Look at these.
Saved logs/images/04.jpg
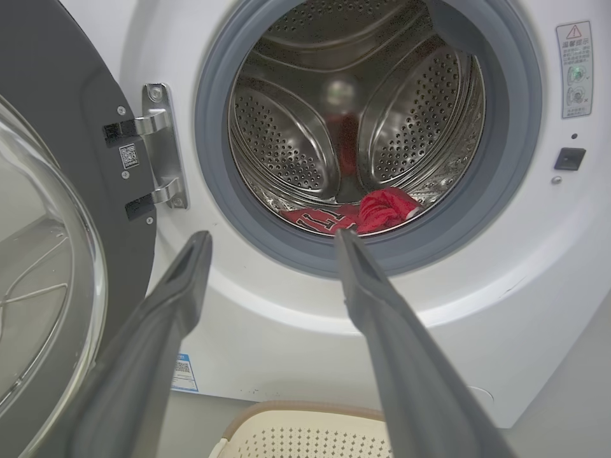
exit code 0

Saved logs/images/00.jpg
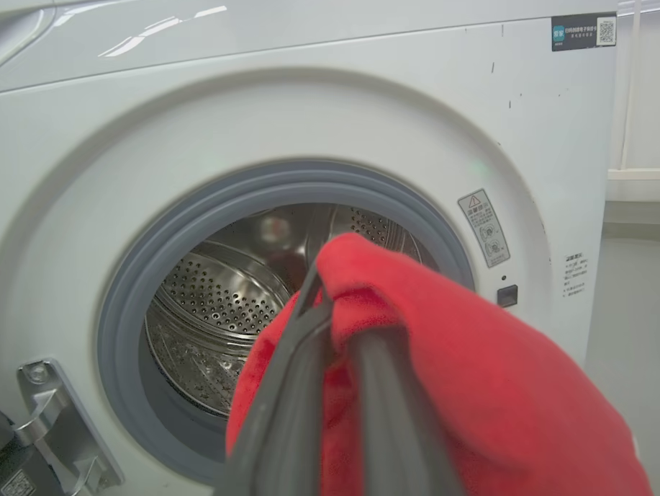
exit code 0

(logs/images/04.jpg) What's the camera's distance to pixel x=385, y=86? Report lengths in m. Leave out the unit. 0.658
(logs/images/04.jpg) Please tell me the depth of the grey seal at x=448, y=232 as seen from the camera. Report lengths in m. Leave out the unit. 0.370
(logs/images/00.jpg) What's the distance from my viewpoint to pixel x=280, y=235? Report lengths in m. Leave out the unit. 0.692
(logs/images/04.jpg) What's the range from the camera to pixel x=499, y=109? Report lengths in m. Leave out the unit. 0.321
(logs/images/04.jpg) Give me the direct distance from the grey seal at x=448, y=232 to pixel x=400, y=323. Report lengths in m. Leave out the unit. 0.331
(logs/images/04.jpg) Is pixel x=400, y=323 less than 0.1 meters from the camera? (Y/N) Y
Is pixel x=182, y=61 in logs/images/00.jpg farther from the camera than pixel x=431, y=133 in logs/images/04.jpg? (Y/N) N
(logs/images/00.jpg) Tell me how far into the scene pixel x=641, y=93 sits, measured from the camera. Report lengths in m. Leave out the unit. 1.461
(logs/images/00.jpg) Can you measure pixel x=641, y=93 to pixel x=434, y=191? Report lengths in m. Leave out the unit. 1.863
